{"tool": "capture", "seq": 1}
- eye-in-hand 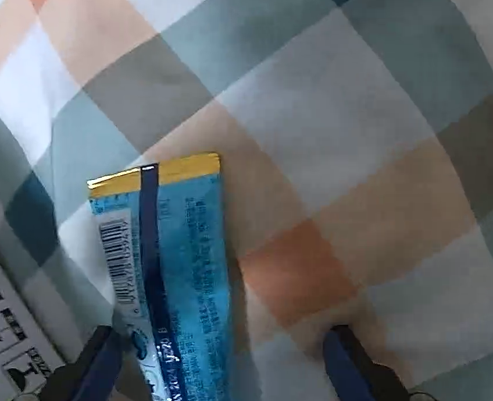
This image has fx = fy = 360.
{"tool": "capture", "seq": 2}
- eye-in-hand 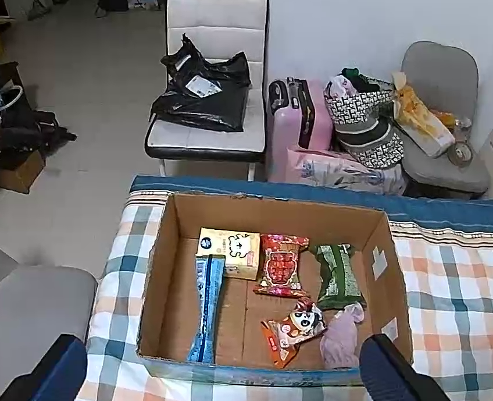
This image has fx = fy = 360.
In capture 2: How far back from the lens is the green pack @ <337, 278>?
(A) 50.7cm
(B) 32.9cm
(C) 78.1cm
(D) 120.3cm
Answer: (A)
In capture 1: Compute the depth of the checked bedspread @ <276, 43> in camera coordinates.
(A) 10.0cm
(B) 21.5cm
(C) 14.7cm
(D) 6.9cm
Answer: (A)
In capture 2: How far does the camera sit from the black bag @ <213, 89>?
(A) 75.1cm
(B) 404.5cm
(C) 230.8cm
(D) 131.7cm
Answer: (D)
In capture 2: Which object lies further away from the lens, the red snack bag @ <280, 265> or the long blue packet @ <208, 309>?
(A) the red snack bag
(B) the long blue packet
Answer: (A)
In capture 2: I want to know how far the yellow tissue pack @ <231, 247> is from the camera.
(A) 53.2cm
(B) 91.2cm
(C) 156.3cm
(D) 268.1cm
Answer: (A)
